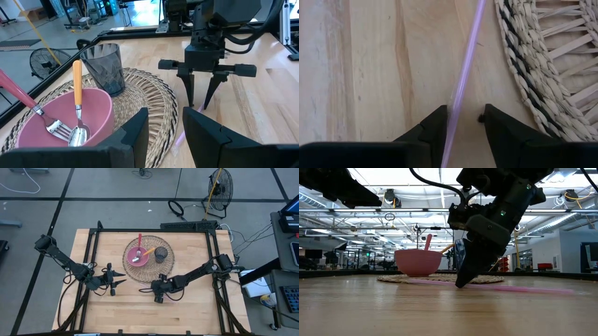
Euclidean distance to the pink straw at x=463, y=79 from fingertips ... 2.3 cm.
